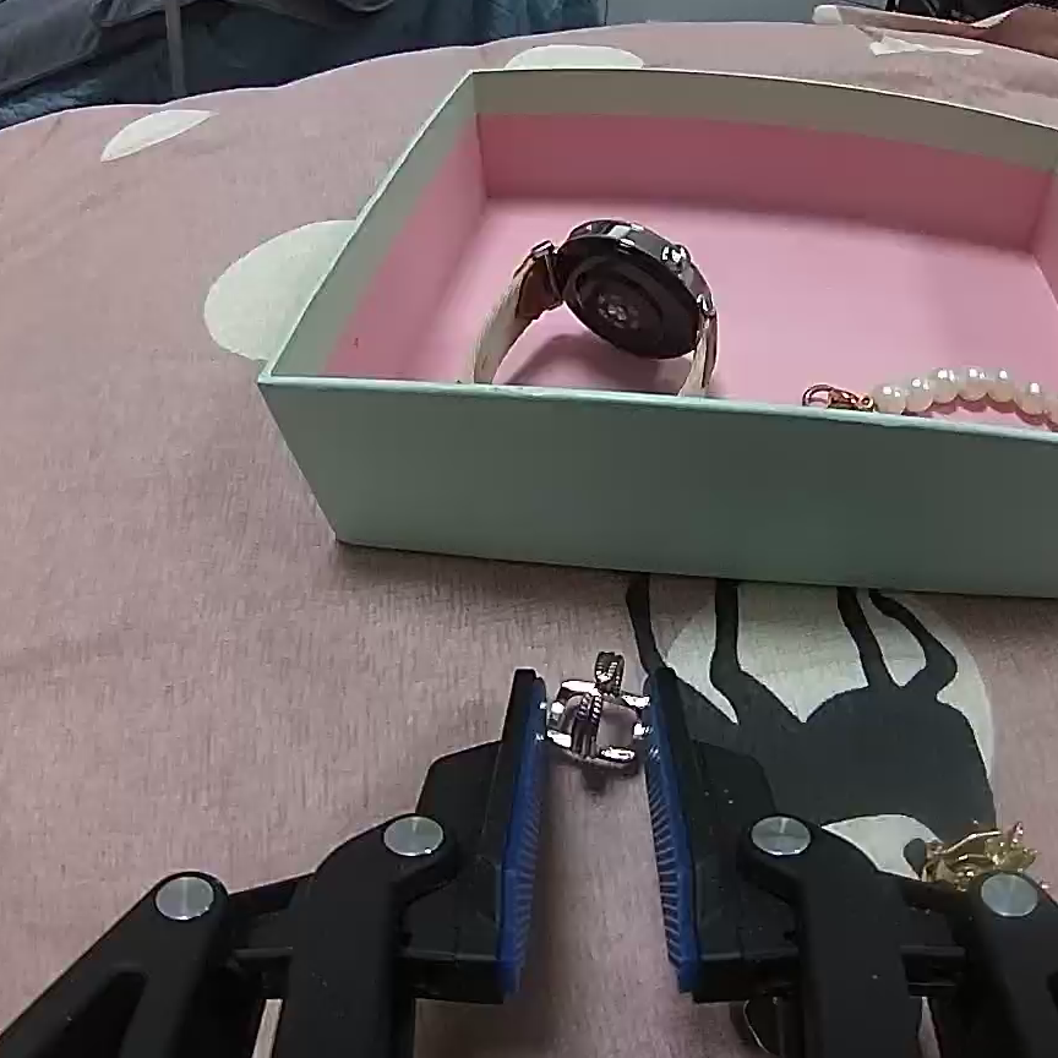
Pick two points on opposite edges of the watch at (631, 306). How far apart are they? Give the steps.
True size ≈ 5.1 cm
Endpoints: (500, 299), (716, 311)
Size in the image = √((716 - 500)² + (311 - 299)²) = 216 px
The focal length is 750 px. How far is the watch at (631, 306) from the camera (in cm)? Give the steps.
Distance = focal length · true size / size in the image = 750 · 5.1 / 216 = 17.7 cm
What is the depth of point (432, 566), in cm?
15.3
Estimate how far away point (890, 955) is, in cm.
5.8
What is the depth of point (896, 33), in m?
0.381
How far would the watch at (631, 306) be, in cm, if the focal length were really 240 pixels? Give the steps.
Distance = focal length · true size / size in the image = 240 · 5.1 / 216 = 5.7 cm
